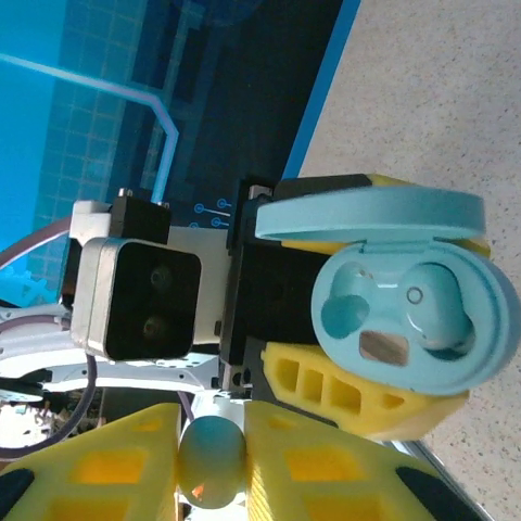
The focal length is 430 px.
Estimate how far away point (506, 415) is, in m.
0.33
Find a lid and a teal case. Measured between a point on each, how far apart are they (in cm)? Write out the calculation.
Lid: pixel (385, 214), depth ≈ 9.4 cm
Teal case: pixel (415, 314), depth ≈ 10.6 cm
Offset across the image ≈ 2.7 cm
Depth offset = 10.6 − 9.4 = 1.2 cm
Total distance = √(offset across the image² + depth offset²) = √(2.7² + 1.2²) = 3.0 cm
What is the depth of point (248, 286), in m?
0.17
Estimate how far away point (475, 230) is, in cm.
9.1
